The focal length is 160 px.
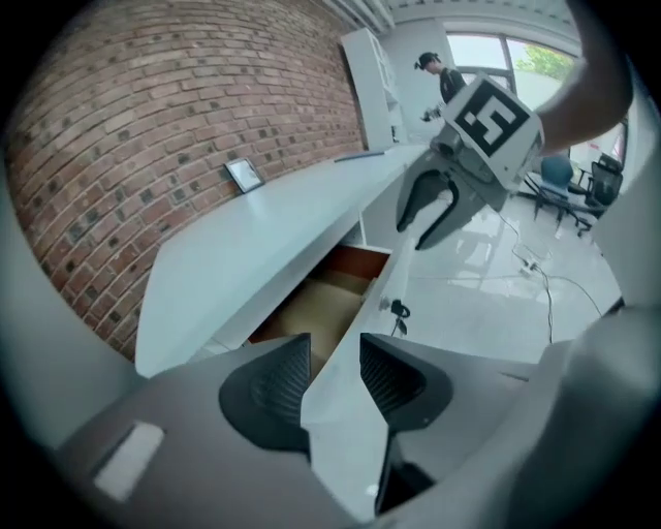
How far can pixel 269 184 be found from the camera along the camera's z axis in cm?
55.1

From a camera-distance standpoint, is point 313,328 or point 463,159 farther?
point 313,328

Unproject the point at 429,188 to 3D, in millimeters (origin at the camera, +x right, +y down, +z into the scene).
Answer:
(126, -94, 175)

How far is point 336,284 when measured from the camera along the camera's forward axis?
1.305ft

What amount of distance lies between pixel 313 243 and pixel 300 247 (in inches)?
3.90

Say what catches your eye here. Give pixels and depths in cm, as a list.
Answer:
- white desk [258, 248]: 12.1 cm
- key [395, 308]: 25.4 cm

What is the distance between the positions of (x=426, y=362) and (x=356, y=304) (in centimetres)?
28.3

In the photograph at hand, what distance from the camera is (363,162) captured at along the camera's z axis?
39.8 centimetres

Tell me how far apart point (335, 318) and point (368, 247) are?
0.170m

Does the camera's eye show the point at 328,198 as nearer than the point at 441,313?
Yes

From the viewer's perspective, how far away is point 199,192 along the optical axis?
0.433 metres

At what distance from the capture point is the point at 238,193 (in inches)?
21.84

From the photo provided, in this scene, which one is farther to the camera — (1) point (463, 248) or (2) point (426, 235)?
(1) point (463, 248)

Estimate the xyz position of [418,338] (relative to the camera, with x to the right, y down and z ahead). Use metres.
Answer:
(0.414, 0.378, 0.649)

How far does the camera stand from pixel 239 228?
0.608ft

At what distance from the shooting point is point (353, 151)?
3.963ft

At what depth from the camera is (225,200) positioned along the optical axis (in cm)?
52.0

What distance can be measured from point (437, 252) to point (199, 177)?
1.452 m
